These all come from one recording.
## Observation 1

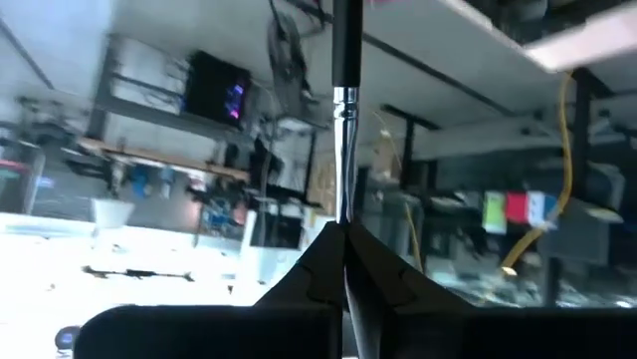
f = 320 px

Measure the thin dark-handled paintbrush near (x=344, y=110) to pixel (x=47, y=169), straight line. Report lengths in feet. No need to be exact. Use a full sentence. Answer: As the crow flies, the thin dark-handled paintbrush near (x=344, y=110) to pixel (x=47, y=169) is 15 feet.
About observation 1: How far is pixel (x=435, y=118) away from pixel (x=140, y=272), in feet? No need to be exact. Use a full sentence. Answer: The straight-line distance between pixel (x=435, y=118) and pixel (x=140, y=272) is 11 feet.
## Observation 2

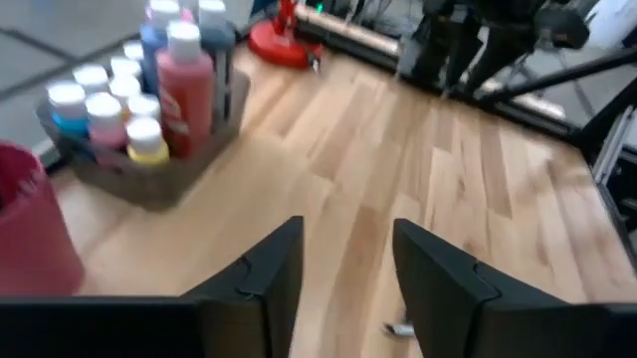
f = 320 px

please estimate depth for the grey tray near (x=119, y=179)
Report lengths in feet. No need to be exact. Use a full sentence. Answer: The camera sees the grey tray near (x=119, y=179) at a depth of 1 foot.
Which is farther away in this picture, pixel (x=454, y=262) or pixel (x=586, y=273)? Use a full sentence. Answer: Of pixel (x=454, y=262) and pixel (x=586, y=273), the more remote from the camera is pixel (x=586, y=273).
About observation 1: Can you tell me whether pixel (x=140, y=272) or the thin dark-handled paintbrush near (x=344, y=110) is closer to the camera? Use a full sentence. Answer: Of pixel (x=140, y=272) and the thin dark-handled paintbrush near (x=344, y=110), the one in front from the camera's view is the thin dark-handled paintbrush near (x=344, y=110).
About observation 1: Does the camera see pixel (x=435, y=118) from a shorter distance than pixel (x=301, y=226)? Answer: Yes.
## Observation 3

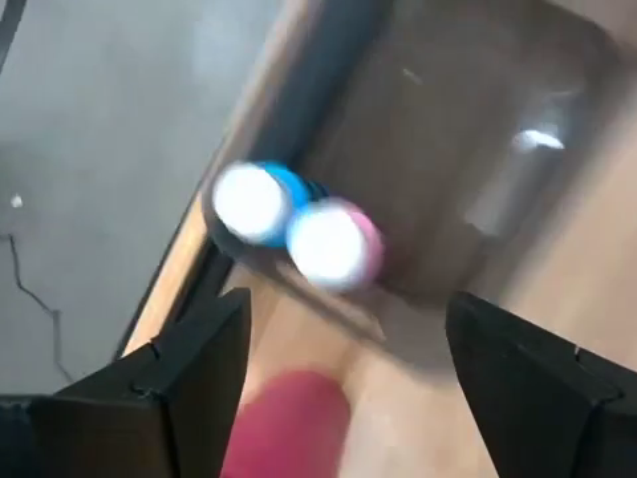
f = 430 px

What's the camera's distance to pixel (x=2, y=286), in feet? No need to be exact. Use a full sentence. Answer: Pixel (x=2, y=286) sits 5 feet from the camera.
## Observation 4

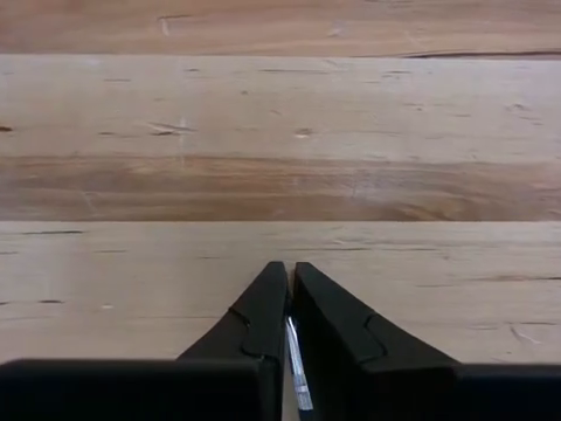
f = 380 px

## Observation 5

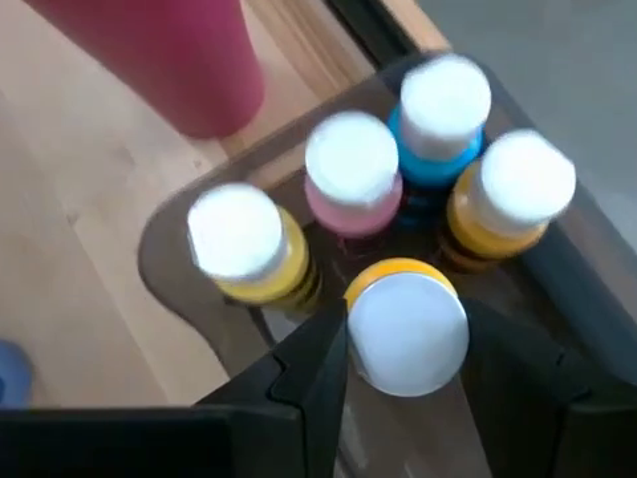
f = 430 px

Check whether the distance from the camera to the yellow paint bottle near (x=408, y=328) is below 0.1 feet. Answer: No.
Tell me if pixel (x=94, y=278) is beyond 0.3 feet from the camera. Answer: Yes.
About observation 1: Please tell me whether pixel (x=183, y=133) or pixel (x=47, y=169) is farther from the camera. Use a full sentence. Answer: Between pixel (x=183, y=133) and pixel (x=47, y=169), the more distant from the lens is pixel (x=47, y=169).
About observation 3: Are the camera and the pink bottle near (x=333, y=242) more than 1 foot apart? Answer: No.
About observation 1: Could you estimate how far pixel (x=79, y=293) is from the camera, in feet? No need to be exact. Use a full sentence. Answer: As far as I can tell, pixel (x=79, y=293) is 11 feet from the camera.
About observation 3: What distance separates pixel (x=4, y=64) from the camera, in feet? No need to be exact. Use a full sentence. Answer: As far as I can tell, pixel (x=4, y=64) is 4 feet from the camera.
